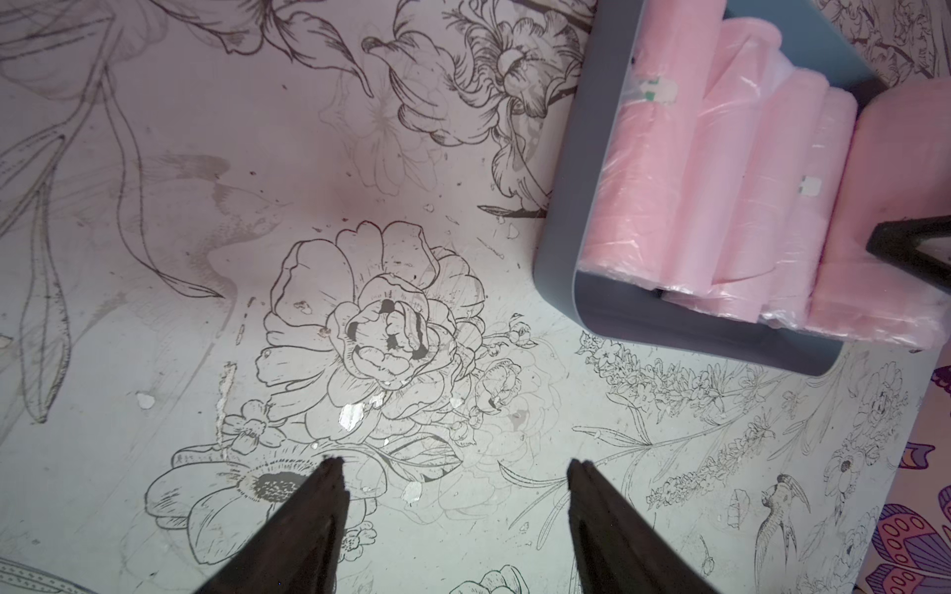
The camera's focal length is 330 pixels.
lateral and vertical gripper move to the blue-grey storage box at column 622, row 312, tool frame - 104 millimeters to the right, 20 millimeters down
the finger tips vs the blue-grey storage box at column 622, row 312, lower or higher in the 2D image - lower
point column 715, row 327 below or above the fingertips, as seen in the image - above
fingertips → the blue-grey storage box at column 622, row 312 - 162 millimeters
